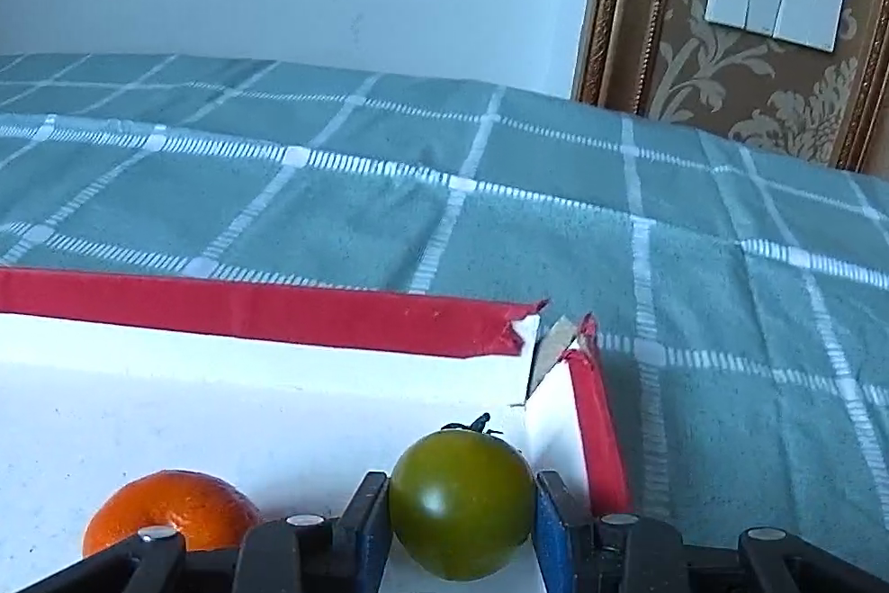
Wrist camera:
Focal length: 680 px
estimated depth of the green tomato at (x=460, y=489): 0.124 metres
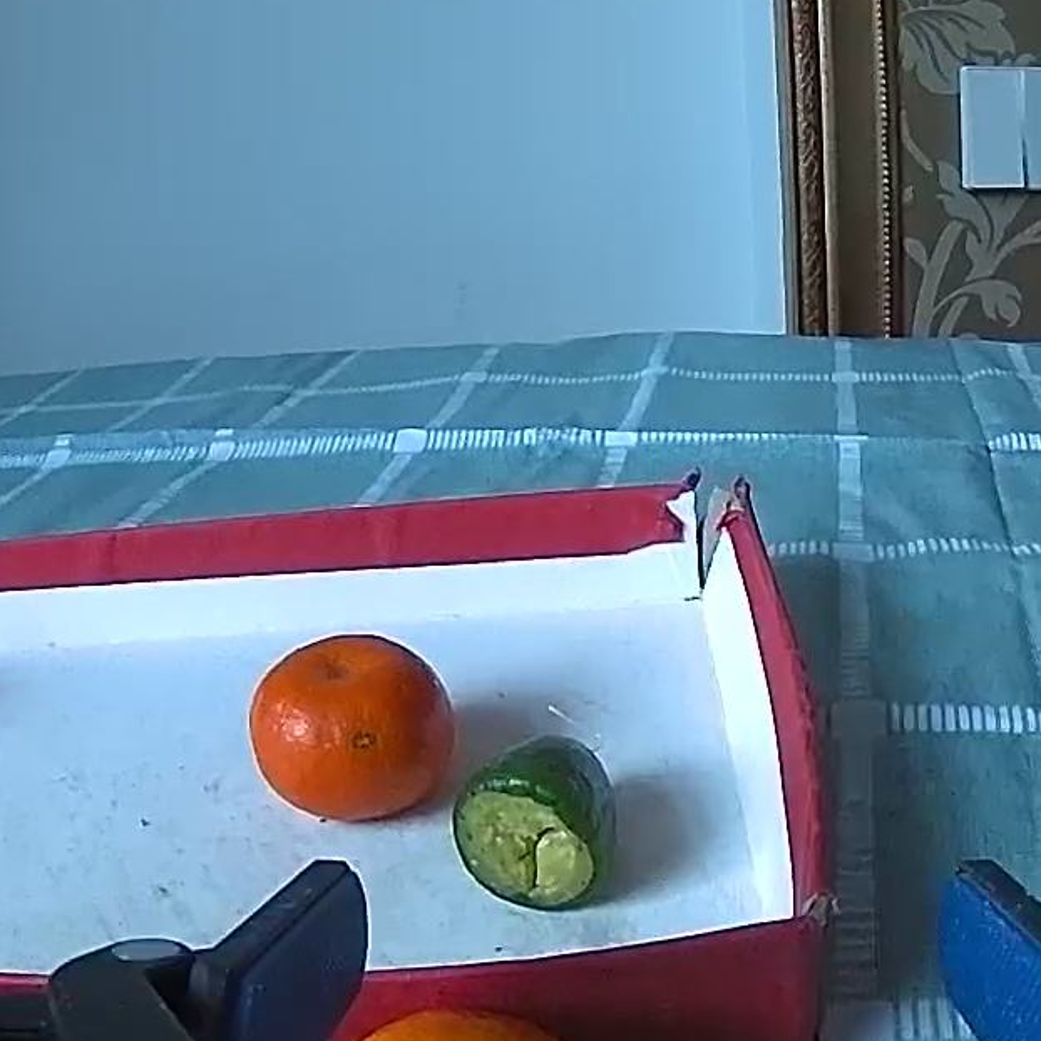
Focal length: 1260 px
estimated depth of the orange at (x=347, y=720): 0.259 metres
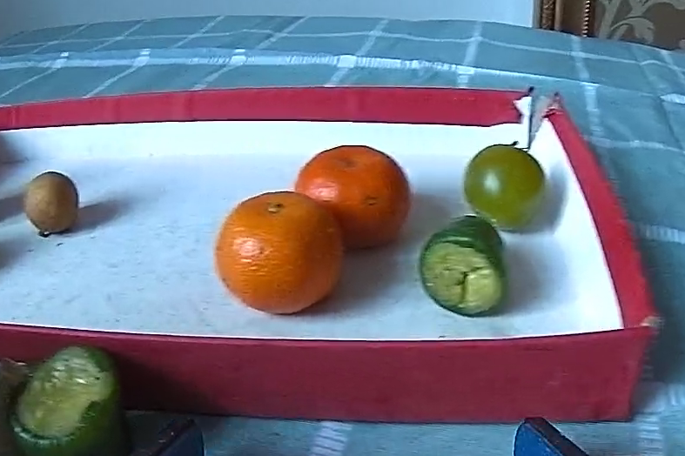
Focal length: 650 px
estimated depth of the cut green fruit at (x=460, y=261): 0.211 metres
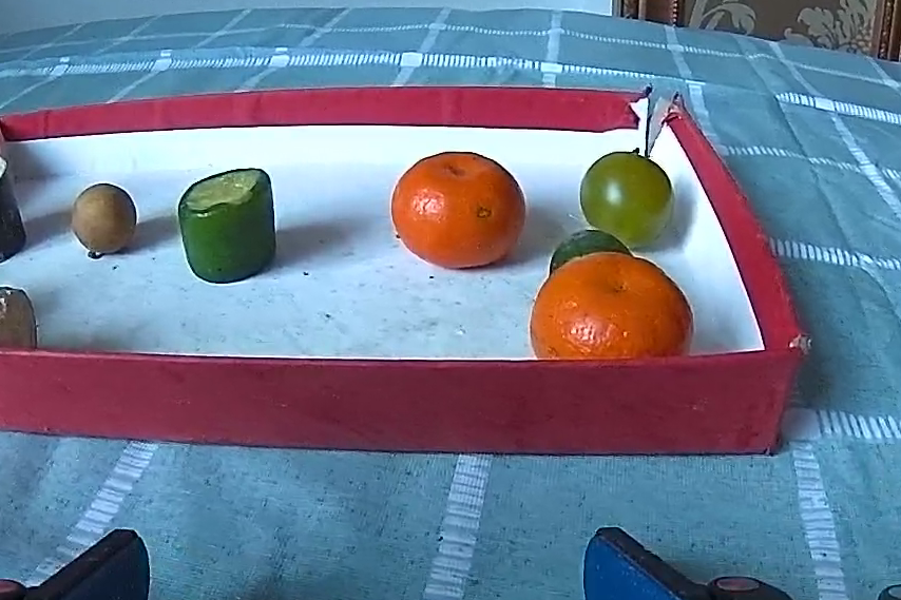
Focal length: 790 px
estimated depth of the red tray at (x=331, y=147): 0.341 metres
